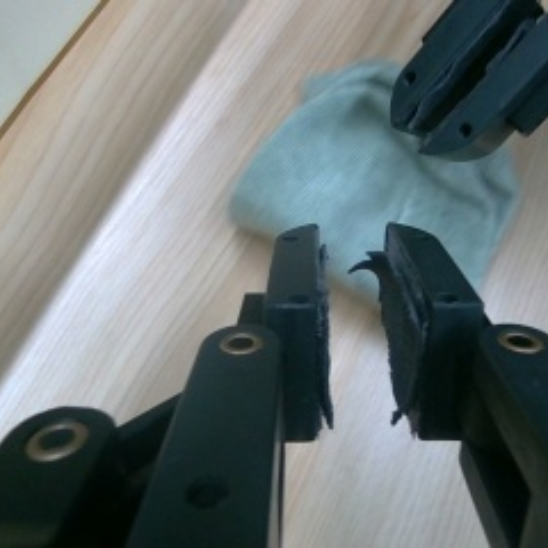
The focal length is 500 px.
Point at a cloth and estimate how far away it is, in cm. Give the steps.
Pixel: (371, 172)
Edge pixels: (281, 123), (494, 253)
Apparent size = √((494 - 281)² + (253 - 123)²) = 250 px
Real size ≈ 8.6 cm
Depth = focal length · real size / apparent size = 500 · 8.6 / 250 = 17.2 cm
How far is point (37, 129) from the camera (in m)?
0.162
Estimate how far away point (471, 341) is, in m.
0.077
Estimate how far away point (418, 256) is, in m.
0.087
